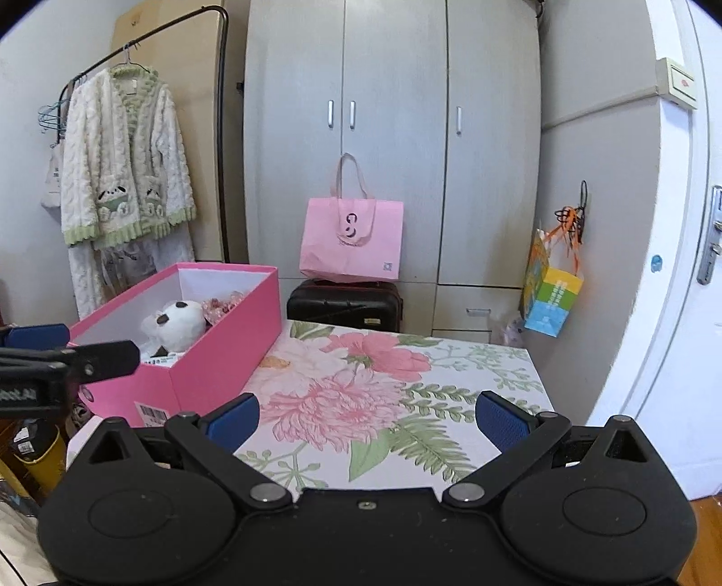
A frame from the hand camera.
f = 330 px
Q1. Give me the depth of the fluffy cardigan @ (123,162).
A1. 80.4cm.

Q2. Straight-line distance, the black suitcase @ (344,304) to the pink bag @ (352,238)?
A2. 20.9cm.

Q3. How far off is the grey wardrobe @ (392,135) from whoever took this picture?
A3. 99.0cm.

